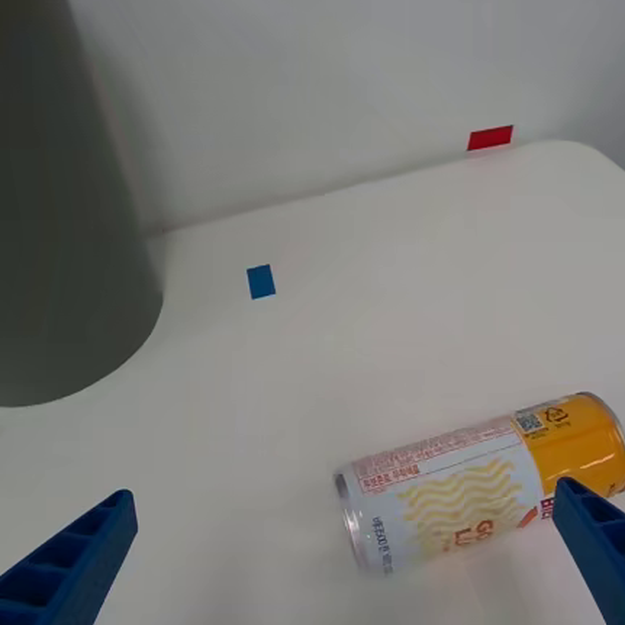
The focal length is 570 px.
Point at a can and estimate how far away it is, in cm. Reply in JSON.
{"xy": [486, 485], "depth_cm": 25.0}
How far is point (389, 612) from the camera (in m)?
0.261
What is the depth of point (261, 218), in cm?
50.2
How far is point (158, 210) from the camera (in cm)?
49.9
